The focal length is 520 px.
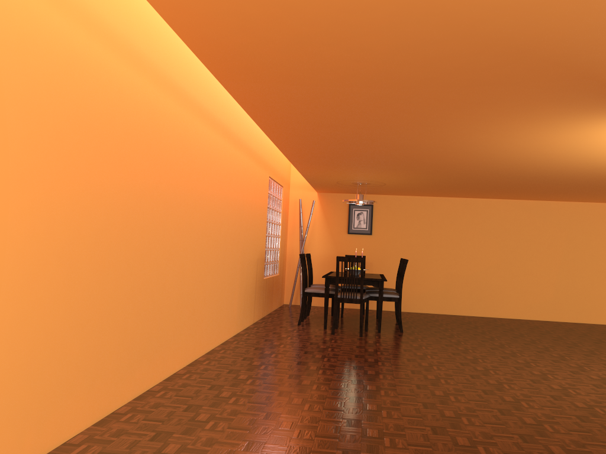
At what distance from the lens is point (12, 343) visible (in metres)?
1.86

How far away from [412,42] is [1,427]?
2.08 meters

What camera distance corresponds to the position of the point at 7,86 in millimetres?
1777

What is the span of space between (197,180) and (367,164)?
6.40ft

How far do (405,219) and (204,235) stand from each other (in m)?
4.43

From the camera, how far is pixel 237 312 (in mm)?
5070

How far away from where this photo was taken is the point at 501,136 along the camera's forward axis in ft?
12.0

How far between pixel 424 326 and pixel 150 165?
4.37 metres

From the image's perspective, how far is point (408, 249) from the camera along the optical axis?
7.75 m

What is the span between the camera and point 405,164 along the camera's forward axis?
4999 mm

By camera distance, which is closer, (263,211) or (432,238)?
(263,211)

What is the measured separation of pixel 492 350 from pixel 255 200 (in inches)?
110

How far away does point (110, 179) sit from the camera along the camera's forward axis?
251 centimetres

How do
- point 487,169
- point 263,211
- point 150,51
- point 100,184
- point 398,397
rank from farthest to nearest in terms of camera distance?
1. point 263,211
2. point 487,169
3. point 398,397
4. point 150,51
5. point 100,184

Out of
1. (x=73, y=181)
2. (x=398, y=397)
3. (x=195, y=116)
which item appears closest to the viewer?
(x=73, y=181)

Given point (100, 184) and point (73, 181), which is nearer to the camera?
point (73, 181)

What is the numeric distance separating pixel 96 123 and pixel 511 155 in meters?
3.31

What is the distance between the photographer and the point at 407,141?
3983mm

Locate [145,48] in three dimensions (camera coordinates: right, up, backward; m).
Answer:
(-0.84, 0.96, -2.82)

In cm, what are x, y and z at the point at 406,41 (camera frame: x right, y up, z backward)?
(41, 74, -210)

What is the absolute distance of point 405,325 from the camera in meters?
6.28

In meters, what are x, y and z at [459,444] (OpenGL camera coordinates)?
(0.72, -1.00, -2.42)
